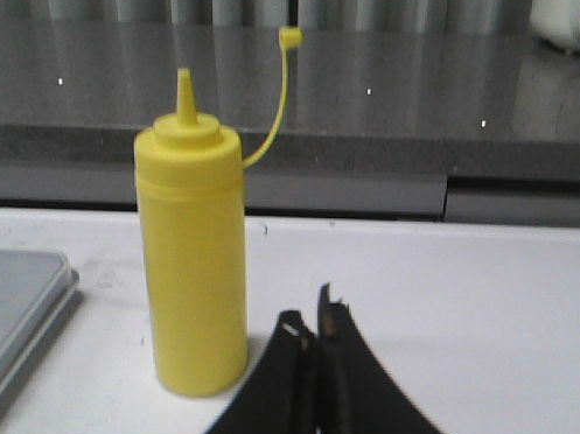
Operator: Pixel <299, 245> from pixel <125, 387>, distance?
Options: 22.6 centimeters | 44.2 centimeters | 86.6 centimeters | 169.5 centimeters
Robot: 22.6 centimeters
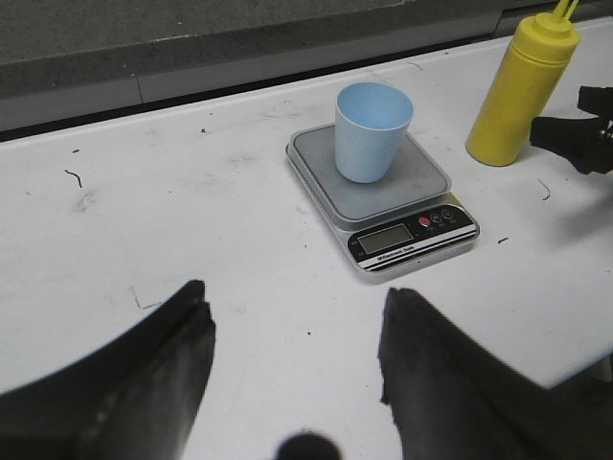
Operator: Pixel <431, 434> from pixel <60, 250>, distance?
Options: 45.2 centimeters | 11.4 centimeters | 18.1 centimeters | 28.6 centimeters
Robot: 45.2 centimeters
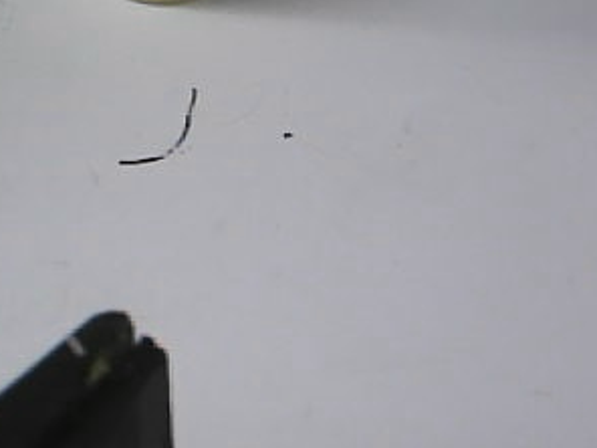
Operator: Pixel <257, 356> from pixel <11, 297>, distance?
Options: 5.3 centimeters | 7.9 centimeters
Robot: 7.9 centimeters
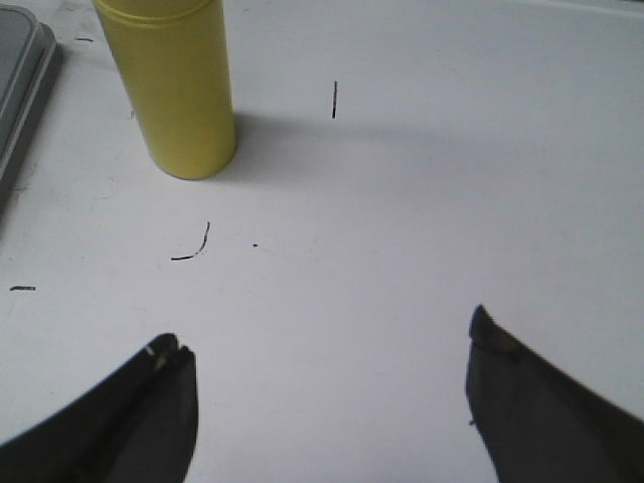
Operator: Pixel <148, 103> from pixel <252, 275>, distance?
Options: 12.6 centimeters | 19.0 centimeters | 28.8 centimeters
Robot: 12.6 centimeters
